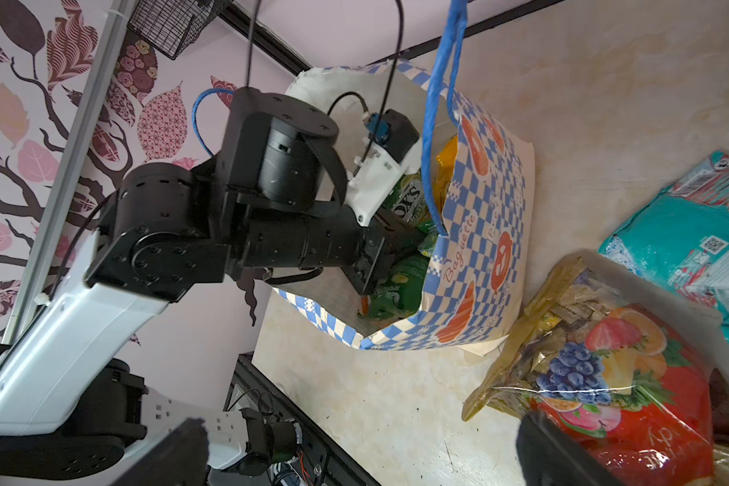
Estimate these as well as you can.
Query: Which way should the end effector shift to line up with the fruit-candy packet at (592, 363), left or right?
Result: right
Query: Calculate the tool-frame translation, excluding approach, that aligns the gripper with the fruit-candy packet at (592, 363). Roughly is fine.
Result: right 19 centimetres, down 11 centimetres
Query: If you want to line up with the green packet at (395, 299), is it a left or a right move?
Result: right
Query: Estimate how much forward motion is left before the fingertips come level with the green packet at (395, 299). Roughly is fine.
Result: ~21 centimetres
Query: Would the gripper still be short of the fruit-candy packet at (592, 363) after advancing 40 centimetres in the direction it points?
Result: nope
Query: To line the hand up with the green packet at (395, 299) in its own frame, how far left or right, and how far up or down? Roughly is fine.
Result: right 3 centimetres, down 10 centimetres
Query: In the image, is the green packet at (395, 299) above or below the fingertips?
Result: above
